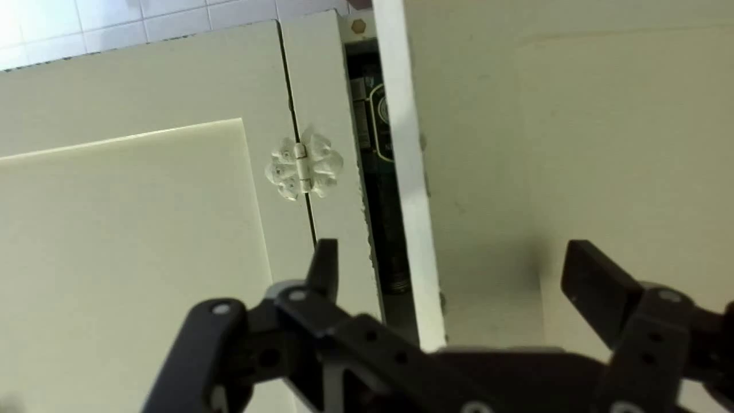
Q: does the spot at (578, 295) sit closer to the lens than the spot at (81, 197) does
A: yes
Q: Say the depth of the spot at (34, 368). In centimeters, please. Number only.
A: 41.7
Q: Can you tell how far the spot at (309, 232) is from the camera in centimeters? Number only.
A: 35.3
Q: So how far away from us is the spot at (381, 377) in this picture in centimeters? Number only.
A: 7.9
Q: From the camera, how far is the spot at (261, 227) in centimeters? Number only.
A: 36.0
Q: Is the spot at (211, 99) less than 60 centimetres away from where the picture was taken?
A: yes
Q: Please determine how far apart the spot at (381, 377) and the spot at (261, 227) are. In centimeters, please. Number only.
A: 29.7
